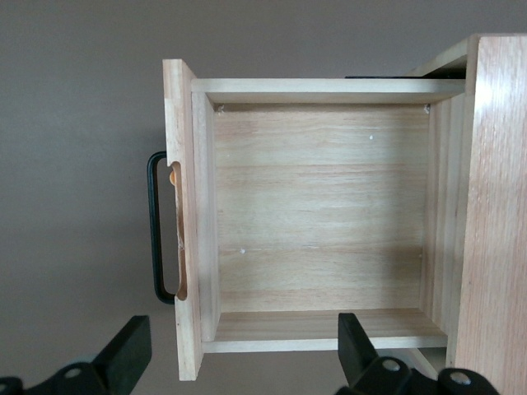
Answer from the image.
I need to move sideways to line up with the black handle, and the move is 10.0 cm to the left.
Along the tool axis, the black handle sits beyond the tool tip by 17.6 cm.
